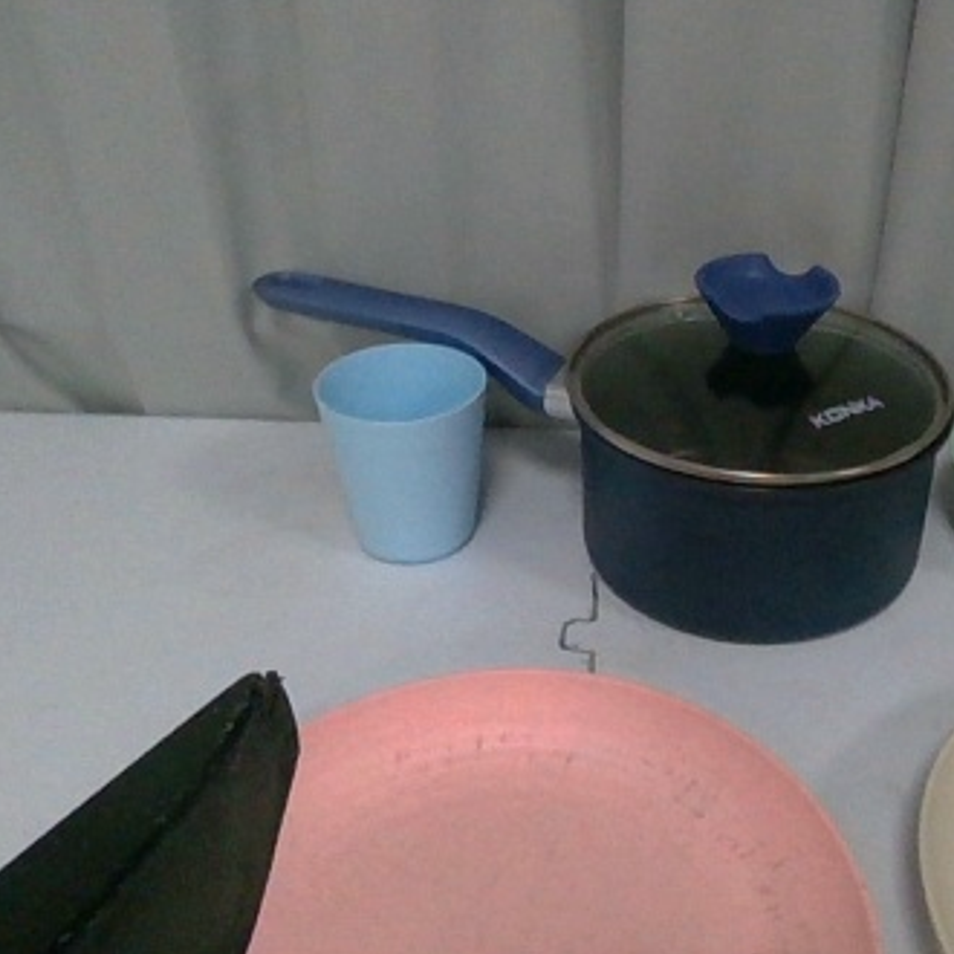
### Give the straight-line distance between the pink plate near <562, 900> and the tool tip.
12.4 inches.

